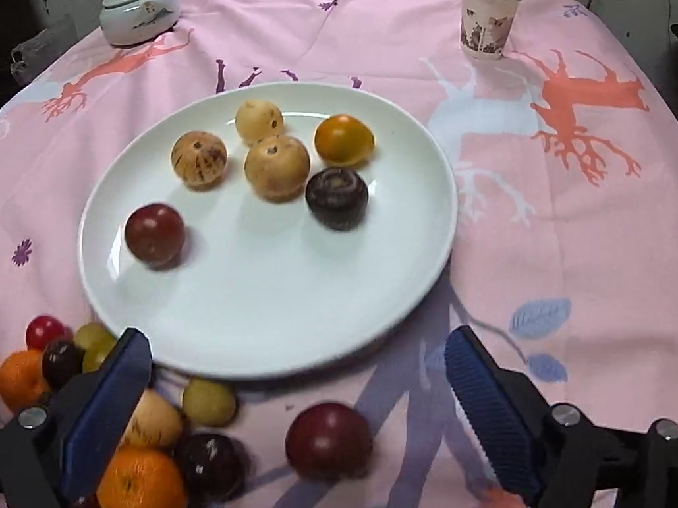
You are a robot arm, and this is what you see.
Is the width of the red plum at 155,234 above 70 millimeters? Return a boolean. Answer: false
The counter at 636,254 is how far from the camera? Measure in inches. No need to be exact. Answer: 8 inches
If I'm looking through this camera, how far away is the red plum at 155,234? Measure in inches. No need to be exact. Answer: 9 inches
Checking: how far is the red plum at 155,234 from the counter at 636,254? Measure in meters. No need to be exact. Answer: 0.33 meters
